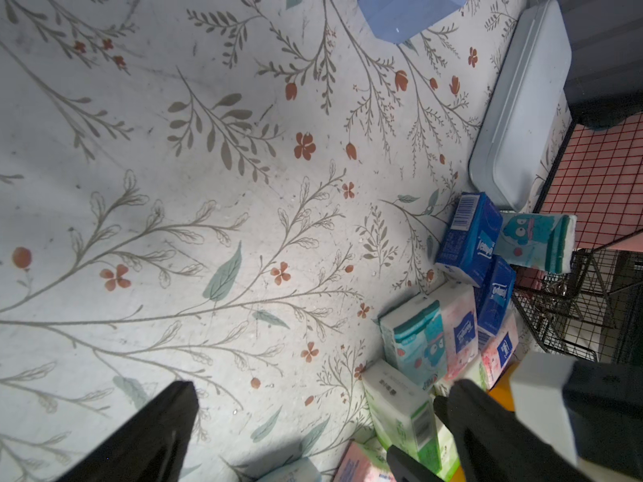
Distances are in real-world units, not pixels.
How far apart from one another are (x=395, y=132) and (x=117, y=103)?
0.601 ft

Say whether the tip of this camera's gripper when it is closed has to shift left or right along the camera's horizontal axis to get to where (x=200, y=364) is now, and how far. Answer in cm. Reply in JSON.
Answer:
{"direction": "left", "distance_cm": 6.9}

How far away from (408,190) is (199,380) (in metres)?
0.205

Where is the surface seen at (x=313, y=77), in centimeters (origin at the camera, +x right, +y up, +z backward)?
(-0.5, 9.9, -17.4)

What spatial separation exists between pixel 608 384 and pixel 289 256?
15.6 centimetres

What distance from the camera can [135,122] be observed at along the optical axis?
0.412ft

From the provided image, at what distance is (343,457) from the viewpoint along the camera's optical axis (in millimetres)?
231

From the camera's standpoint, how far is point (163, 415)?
79 mm

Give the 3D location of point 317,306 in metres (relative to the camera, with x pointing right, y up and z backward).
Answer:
(-0.003, -0.045, -0.197)

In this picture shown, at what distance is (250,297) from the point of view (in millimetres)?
167

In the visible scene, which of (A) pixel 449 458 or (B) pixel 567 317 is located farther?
(B) pixel 567 317

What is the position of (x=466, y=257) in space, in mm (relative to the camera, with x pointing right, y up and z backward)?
(133, -14, -249)

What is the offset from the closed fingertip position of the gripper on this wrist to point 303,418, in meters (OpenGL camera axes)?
(-0.012, -0.074, -0.106)

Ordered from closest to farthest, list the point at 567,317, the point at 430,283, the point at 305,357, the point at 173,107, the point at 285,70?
1. the point at 173,107
2. the point at 285,70
3. the point at 305,357
4. the point at 430,283
5. the point at 567,317

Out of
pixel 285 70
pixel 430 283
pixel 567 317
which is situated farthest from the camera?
pixel 567 317

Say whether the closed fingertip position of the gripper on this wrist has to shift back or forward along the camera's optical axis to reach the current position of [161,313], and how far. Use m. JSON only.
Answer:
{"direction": "forward", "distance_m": 0.046}

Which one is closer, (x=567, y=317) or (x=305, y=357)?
(x=305, y=357)

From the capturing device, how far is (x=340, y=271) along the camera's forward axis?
0.672 feet

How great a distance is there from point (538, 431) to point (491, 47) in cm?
32.1

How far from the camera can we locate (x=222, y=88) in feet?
0.475

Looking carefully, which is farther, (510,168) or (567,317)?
(567,317)

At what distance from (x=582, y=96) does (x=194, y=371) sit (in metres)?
0.616

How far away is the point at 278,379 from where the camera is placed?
7.30 inches

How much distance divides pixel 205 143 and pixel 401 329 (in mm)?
187

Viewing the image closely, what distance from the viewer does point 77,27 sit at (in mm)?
111

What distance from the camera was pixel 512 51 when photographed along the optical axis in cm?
29.1

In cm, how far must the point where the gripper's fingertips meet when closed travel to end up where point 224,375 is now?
9.4
